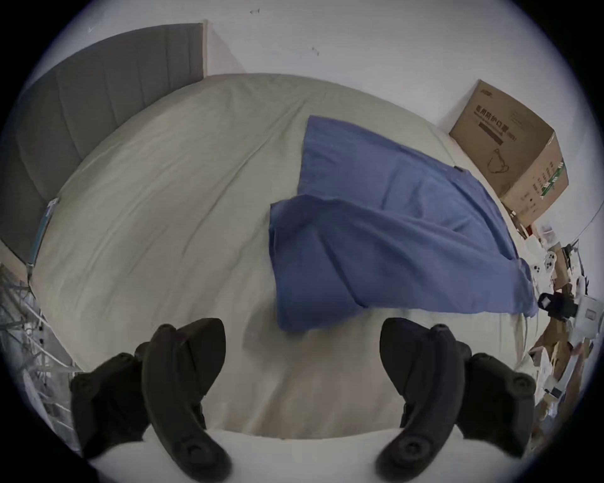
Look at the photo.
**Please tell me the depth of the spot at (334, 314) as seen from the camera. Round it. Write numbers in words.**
Fourteen centimetres

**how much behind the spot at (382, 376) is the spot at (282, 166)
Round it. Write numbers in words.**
Ten centimetres

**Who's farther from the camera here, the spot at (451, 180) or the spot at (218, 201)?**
The spot at (451, 180)

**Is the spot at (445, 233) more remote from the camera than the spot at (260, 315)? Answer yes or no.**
Yes

